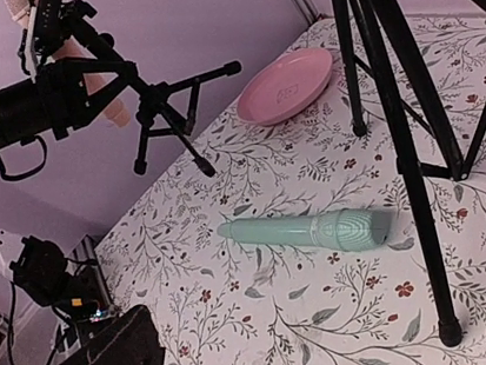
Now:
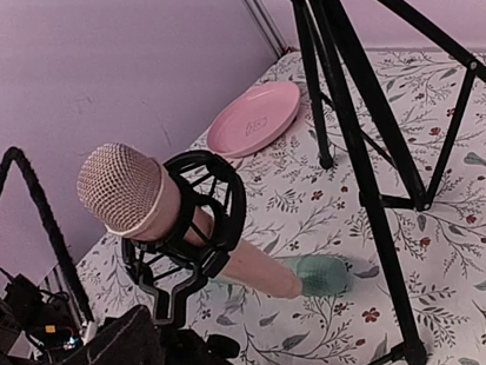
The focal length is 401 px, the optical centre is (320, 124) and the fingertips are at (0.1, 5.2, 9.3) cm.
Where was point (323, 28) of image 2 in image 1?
out of view
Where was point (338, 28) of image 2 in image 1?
out of view
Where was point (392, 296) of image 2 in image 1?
[428, 269]
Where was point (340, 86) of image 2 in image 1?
[377, 45]
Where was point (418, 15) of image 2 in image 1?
out of view
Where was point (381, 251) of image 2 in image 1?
[419, 221]
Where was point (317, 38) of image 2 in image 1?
out of view
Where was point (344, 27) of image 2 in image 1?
out of view
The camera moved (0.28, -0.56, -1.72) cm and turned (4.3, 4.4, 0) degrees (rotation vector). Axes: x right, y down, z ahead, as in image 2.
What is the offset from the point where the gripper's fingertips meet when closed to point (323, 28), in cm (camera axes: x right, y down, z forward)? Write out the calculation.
Match in image 1: out of view, so can't triangulate
Depth ≈ 26.2 cm
Right of the camera = (x − centre x) × depth / focal length = (323 − 320) × 26.2 / 401 = 0.2 cm
Down from the camera = (y − centre y) × depth / focal length = (28 − 124) × 26.2 / 401 = -6.3 cm
Offset = (right, down, depth) − fingertips = (0.2, -6.3, 26.2) − (0.1, 5.2, 9.3) = (0.1, -11.5, 16.9) cm
Would closing now pinch that exact spot? no
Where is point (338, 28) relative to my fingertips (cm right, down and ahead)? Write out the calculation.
Match in image 1: out of view, so can't triangulate
Depth ≈ 26.5 cm
Right of the camera = (x − centre x) × depth / focal length = (338 − 320) × 26.5 / 401 = 1.2 cm
Down from the camera = (y − centre y) × depth / focal length = (28 − 124) × 26.5 / 401 = -6.3 cm
Offset = (right, down, depth) − fingertips = (1.2, -6.3, 26.5) − (0.1, 5.2, 9.3) = (1.1, -11.5, 17.2) cm
Would closing now pinch that exact spot? no
